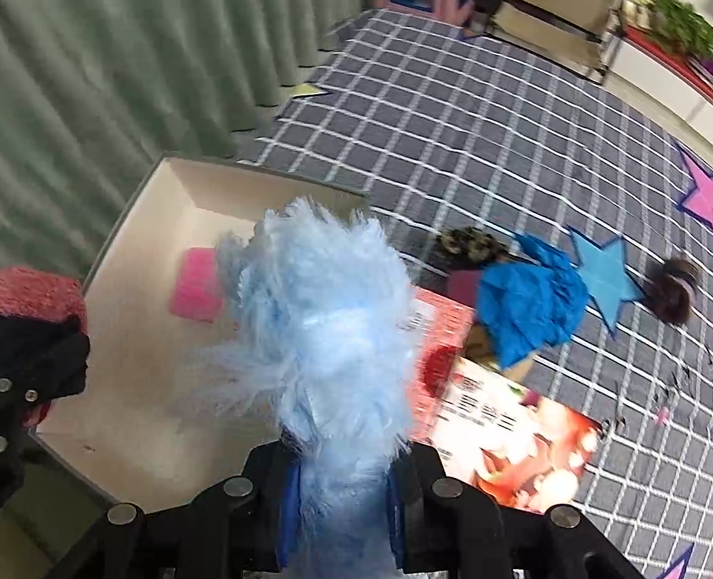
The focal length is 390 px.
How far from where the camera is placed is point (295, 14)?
1002 millimetres

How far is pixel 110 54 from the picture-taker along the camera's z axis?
0.559m

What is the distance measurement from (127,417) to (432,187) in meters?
0.400

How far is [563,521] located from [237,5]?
1136 mm

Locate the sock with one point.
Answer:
(29, 295)

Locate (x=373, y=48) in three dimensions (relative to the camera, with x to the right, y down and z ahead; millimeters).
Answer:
(27, -363, 496)

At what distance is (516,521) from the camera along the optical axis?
67 mm

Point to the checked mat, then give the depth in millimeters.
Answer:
(469, 107), 453 millimeters

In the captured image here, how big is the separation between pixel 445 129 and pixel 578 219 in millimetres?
193

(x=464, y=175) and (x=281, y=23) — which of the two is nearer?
(x=464, y=175)

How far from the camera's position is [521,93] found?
0.466 metres

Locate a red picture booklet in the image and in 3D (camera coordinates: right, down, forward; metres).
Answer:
[518,445], at (0.122, 0.115, 0.252)

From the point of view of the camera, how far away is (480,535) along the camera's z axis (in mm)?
60

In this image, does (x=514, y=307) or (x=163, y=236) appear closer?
(x=514, y=307)

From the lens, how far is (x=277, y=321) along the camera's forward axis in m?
0.080

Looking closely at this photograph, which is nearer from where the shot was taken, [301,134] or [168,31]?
[301,134]

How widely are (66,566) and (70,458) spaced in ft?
0.865

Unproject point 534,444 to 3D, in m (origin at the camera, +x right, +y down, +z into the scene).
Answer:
(0.135, 0.115, 0.252)

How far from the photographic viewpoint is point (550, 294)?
27.7 centimetres

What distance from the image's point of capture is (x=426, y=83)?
1.533 ft

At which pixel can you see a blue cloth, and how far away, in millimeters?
[527,304], 268 millimeters
